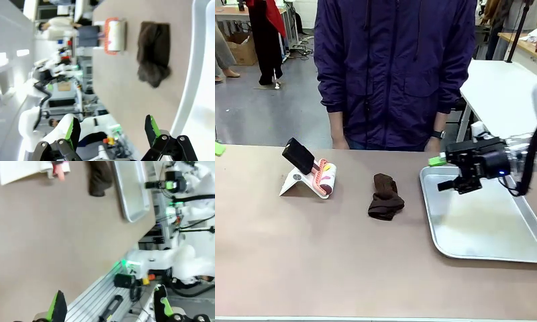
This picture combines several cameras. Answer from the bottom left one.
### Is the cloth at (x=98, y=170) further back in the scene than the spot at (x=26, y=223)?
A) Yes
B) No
A

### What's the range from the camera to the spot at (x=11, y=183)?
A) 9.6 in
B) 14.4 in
A

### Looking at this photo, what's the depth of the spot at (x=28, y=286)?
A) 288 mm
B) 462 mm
A

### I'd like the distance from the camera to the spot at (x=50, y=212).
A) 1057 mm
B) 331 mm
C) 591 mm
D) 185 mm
B

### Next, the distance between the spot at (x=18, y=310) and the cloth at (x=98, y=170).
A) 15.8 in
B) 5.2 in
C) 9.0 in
A

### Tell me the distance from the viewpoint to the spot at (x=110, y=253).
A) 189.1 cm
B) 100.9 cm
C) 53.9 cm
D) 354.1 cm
C

